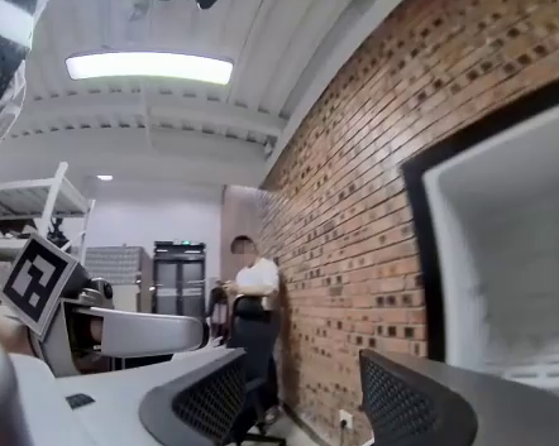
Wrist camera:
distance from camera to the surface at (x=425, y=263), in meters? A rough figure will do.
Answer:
It's roughly 0.14 m from the lens.
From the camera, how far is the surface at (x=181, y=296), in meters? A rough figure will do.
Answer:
Roughly 5.57 m.
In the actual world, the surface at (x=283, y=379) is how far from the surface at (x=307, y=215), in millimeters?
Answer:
Close to 1453 mm.
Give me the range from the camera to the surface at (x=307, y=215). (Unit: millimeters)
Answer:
That's 1321 mm.
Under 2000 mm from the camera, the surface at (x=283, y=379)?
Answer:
yes
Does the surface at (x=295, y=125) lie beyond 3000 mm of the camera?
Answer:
no
